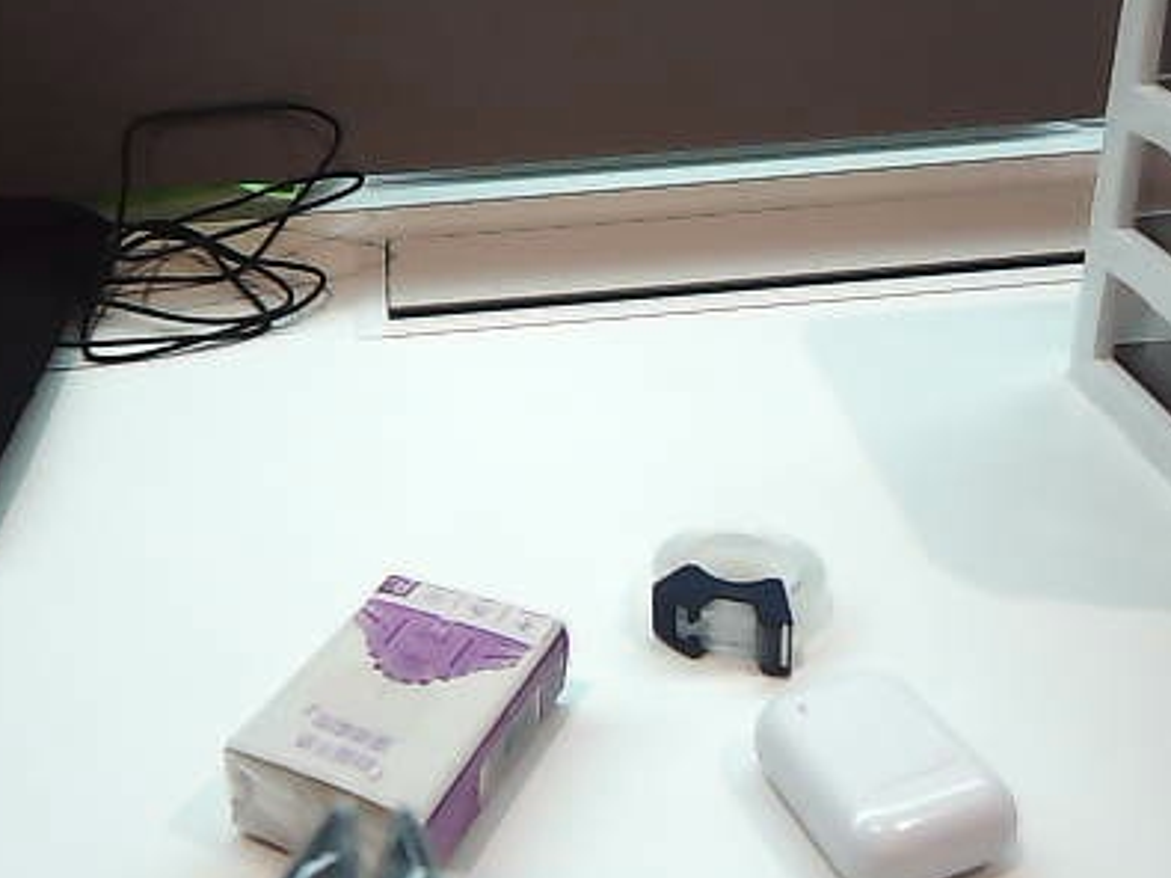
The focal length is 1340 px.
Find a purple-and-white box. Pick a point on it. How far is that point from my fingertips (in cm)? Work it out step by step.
Where the fingertips would meet: at (370, 863), depth ≈ 9.5 cm
Purple-and-white box: at (398, 710), depth ≈ 31.3 cm
Ahead = object depth − fingertip depth = 31.3 − 9.5 = 21.8 cm
Right of the fingertips ≈ -1.5 cm
Down from the fingertips ≈ 5.2 cm
Distance = √(ahead² + right² + down²) = √(21.8² + (-1.5)² + 5.2²) = 22.5 cm
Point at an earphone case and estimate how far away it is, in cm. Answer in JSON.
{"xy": [884, 778], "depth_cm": 29.7}
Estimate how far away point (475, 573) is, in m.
0.407
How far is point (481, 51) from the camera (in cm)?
65.4
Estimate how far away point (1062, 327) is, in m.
0.531
